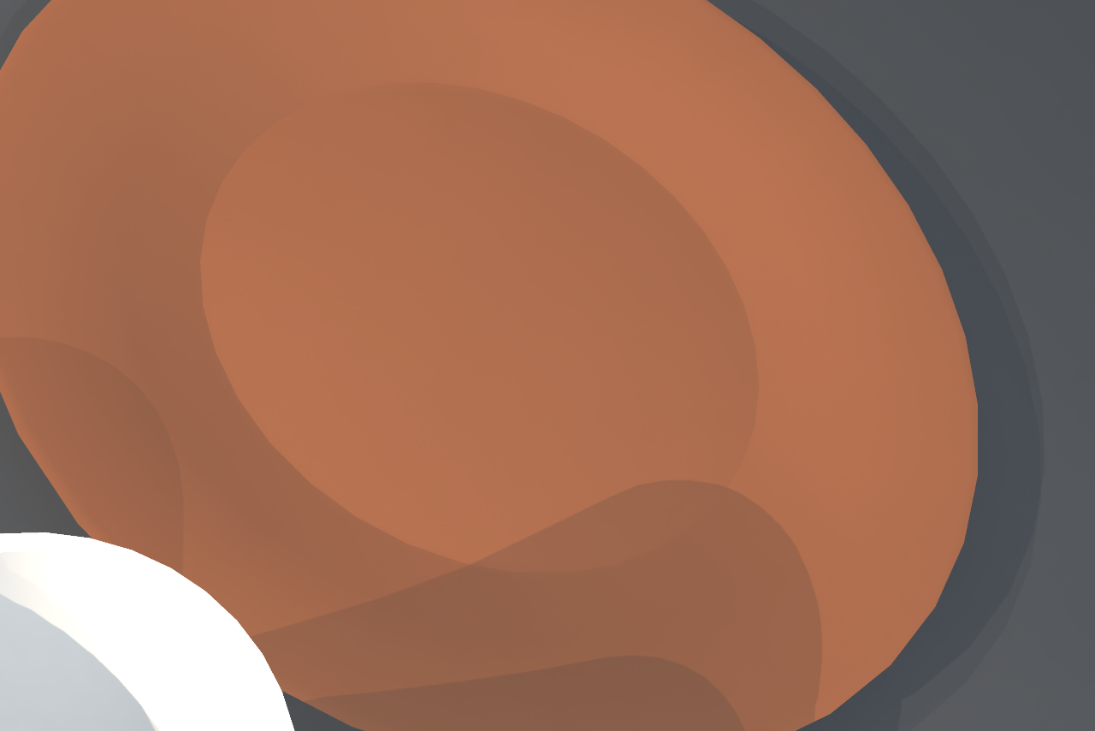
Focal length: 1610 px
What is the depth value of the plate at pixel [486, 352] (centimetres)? Roughly 41cm from the viewpoint.
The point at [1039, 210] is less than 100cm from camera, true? Yes.
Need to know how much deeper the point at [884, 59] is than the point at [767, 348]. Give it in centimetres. It's 10cm deeper.
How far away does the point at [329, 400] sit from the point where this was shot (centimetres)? It's roughly 38cm from the lens.
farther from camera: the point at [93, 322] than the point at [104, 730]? Yes.
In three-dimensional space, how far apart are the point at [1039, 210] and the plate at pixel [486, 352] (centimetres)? About 22cm.
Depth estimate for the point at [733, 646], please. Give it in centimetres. I'd say 37cm.
